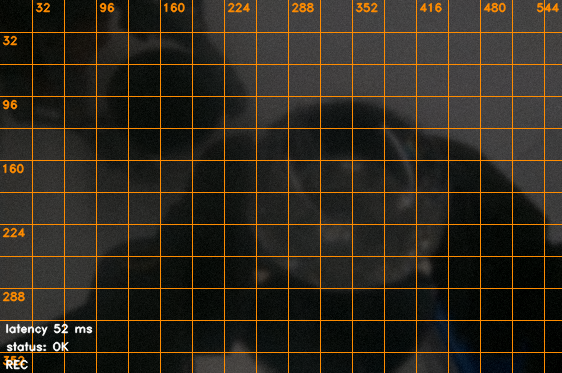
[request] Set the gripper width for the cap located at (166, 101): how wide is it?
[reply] ~5.2cm
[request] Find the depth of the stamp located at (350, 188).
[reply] ~8.8cm
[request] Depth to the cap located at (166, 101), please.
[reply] ~24.0cm
